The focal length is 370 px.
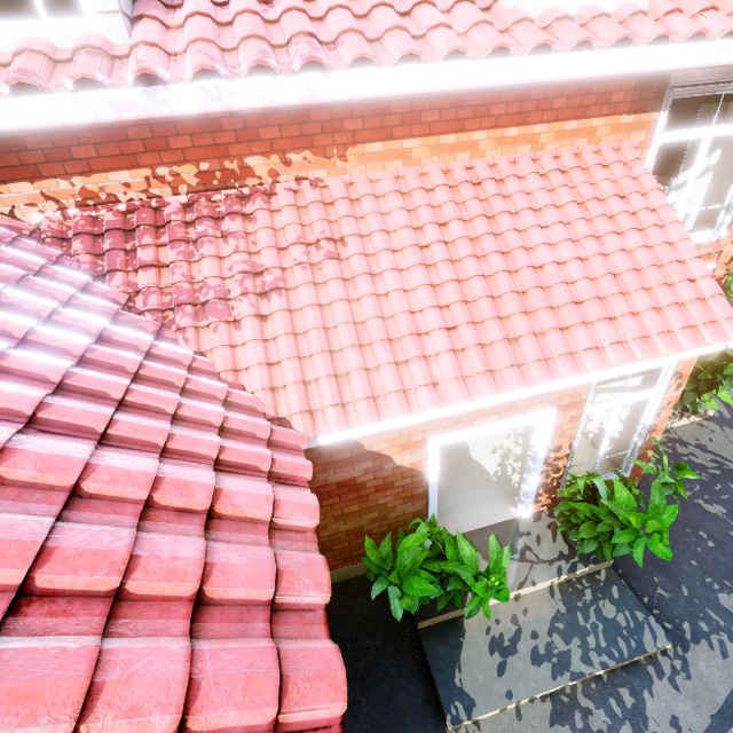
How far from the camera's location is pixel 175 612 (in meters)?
1.89

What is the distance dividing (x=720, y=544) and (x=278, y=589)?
7056 millimetres

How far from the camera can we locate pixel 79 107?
3342 millimetres

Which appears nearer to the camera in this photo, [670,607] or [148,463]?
[148,463]

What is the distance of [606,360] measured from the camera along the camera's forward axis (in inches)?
167

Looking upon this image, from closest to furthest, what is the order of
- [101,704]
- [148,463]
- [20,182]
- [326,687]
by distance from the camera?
[101,704]
[326,687]
[148,463]
[20,182]

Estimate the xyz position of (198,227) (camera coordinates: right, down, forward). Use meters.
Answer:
(-1.96, -1.63, 4.28)

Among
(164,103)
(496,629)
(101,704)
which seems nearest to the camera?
(101,704)

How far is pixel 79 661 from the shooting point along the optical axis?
1505mm

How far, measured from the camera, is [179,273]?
405cm

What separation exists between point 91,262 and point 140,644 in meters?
3.92

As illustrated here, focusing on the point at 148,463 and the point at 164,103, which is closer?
the point at 148,463

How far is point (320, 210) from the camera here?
449 cm

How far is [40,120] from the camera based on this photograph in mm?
3328

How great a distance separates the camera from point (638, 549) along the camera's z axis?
411 cm

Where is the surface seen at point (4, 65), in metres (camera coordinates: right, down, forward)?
(-3.34, -2.77, 3.37)

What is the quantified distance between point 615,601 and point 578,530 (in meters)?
1.34

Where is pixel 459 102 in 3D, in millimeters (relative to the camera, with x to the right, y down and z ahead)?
(1170, -3309, 4594)

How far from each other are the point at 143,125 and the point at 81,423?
342 cm

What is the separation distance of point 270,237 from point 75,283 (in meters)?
2.03

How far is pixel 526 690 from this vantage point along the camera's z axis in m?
4.32

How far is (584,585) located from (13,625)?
20.4 ft

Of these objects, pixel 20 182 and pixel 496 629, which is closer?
pixel 20 182
